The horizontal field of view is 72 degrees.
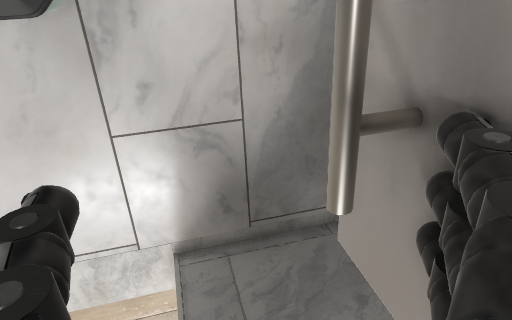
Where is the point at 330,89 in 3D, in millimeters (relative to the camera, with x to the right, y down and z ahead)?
(186, -176, 883)

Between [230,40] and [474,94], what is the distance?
703mm

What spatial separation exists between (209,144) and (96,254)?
0.41 metres

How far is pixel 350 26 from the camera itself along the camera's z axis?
124 millimetres

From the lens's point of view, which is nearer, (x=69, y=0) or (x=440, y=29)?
(x=440, y=29)

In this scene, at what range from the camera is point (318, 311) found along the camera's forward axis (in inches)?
31.15

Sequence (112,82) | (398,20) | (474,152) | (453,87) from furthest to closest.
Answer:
(112,82) → (398,20) → (453,87) → (474,152)

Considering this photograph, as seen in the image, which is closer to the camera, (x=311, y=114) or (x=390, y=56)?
(x=390, y=56)

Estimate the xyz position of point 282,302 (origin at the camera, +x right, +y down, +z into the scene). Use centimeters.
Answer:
(6.1, 32.9, 81.8)

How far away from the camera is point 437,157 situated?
0.15m

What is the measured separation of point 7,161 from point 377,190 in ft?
2.71

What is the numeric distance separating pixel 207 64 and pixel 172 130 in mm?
173

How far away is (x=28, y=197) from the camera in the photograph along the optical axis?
128mm

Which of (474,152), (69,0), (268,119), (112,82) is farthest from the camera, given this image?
(268,119)

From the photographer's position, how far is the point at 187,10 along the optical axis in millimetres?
724

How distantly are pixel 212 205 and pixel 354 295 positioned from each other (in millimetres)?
413

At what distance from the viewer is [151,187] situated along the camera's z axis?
0.88 meters

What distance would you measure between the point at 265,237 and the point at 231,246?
0.10 meters

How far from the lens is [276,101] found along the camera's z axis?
0.86 metres

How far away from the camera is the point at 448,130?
0.376 ft

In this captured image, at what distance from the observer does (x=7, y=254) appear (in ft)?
0.32

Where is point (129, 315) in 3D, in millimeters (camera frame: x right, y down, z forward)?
(-370, 454, 1036)

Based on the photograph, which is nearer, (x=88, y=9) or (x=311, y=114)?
(x=88, y=9)
